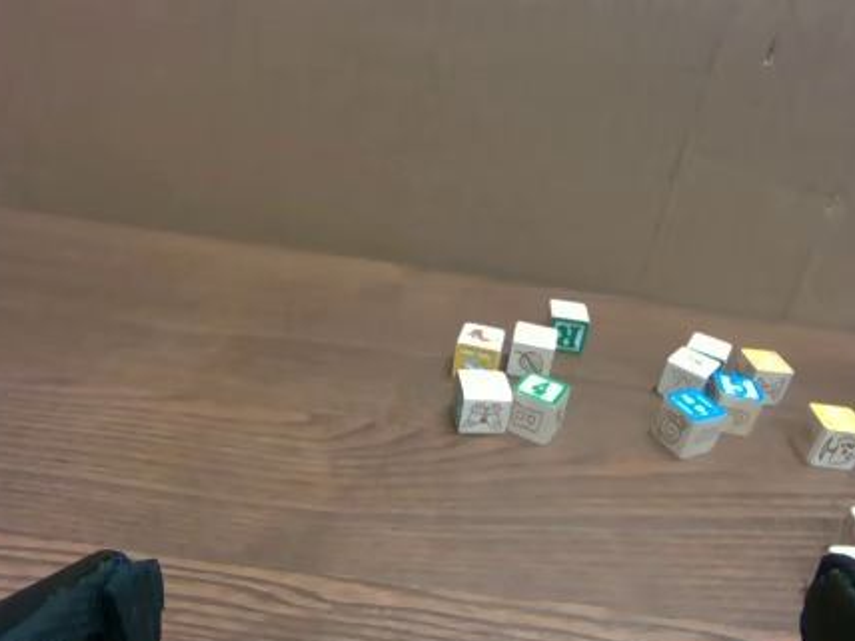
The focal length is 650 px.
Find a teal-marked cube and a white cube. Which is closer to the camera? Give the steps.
Teal-marked cube: at (568, 310), depth ≈ 50.8 cm
White cube: at (542, 392), depth ≈ 40.0 cm
Comparison: 40.0 < 50.8
Closer to the camera: white cube
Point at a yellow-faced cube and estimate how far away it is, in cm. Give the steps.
Pixel: (760, 362)
Opposite edges: (741, 348), (785, 392)
Size in the image = sqrt((785 - 741)^2 + (392 - 348)^2) = 62 px
Real size ≈ 4.4 cm
Distance = focal length * real size / size in the image = 650 * 4.4 / 62 = 46.1 cm
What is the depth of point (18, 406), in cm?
36.8
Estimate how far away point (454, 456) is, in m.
0.383
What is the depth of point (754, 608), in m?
0.314
